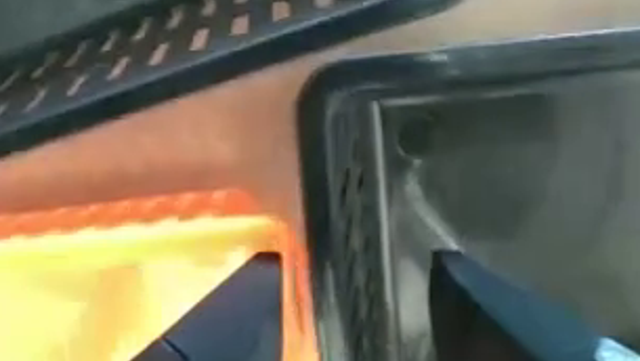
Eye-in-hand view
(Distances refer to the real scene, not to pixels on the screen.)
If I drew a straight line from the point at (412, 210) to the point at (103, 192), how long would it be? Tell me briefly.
Roughly 74 mm in a straight line.

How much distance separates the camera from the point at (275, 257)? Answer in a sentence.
The camera is 101 mm from the point at (275, 257).

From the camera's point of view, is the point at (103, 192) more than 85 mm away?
yes

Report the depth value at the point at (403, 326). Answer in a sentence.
I'd estimate 174 mm.

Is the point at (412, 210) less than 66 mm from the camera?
no

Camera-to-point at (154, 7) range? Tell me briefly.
Close to 148 mm.

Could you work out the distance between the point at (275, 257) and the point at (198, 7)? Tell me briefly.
Estimated: 62 mm.

